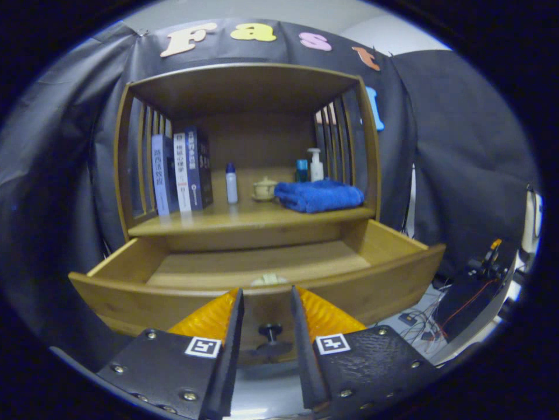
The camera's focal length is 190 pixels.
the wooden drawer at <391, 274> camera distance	18.7 centimetres
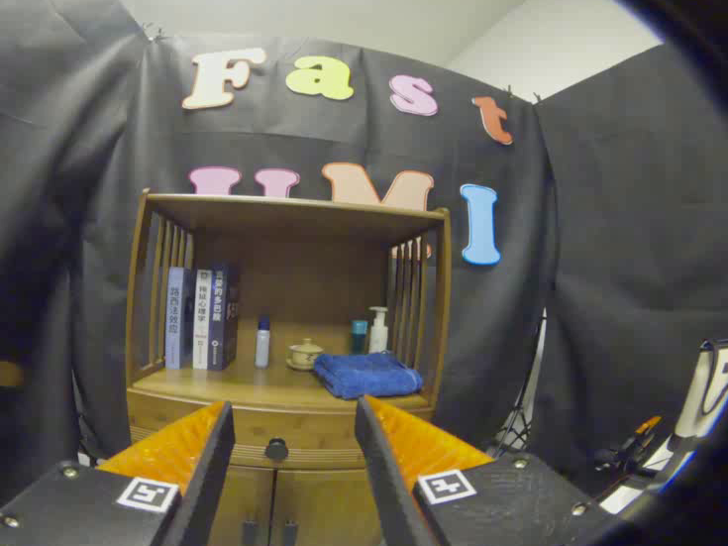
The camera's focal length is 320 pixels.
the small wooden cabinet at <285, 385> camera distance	60.1 centimetres
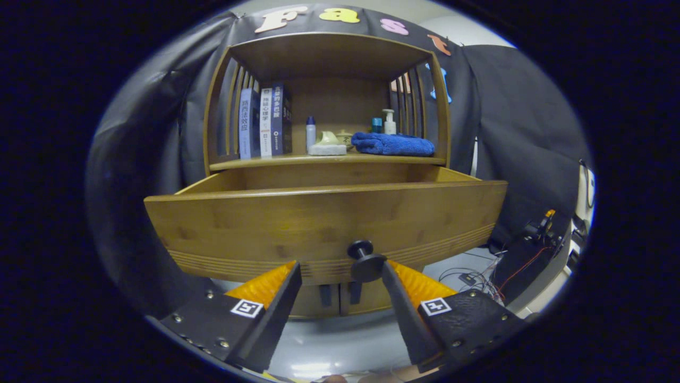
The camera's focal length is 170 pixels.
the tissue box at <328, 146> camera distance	33.9 centimetres
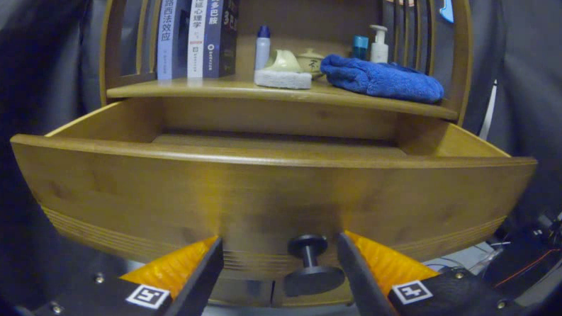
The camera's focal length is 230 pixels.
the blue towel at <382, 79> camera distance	28.9 centimetres
